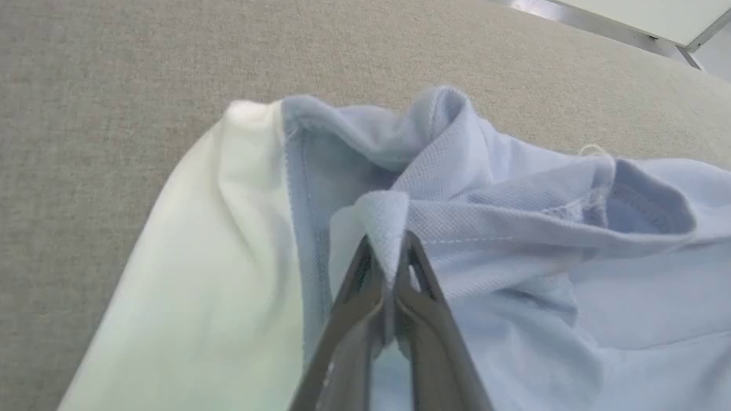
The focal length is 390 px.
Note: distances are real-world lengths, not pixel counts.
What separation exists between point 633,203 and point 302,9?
0.234 metres

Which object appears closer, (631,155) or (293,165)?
(293,165)

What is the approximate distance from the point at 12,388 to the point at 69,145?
0.087 metres

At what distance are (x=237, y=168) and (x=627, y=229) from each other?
21.8 centimetres

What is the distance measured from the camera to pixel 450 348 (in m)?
0.067

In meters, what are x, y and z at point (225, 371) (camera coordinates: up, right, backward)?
(-0.056, -0.048, -0.129)

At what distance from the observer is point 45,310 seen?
0.395ft

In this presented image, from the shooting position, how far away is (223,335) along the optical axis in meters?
0.134

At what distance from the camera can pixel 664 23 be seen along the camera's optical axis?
129.4 centimetres

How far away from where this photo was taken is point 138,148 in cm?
15.7

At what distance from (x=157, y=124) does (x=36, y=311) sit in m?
0.084

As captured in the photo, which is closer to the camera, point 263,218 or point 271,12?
point 263,218

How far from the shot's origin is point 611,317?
0.650 ft

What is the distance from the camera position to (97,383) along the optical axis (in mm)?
116

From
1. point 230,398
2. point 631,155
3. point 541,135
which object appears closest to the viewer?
point 230,398

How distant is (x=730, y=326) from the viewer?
0.739 ft

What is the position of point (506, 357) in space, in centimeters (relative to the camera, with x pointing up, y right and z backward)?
(-6.4, 5.9, -15.7)

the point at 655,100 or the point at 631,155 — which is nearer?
the point at 631,155

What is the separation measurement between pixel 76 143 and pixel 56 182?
0.061 ft

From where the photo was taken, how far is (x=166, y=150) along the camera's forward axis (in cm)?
16.1

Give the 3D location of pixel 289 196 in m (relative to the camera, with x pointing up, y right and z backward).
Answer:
(0.004, -0.032, -0.164)

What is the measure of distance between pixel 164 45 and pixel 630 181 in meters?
0.269

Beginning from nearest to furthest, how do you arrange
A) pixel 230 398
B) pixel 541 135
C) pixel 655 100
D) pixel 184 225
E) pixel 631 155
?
pixel 230 398 → pixel 184 225 → pixel 541 135 → pixel 631 155 → pixel 655 100
